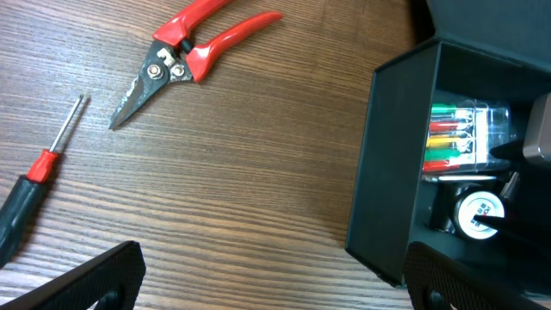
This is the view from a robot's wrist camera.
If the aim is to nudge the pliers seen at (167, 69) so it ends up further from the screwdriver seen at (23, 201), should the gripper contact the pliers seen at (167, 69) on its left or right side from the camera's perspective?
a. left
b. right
a. left
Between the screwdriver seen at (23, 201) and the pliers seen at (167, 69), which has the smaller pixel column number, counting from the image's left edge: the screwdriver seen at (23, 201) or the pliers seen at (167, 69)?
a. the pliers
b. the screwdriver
b. the screwdriver
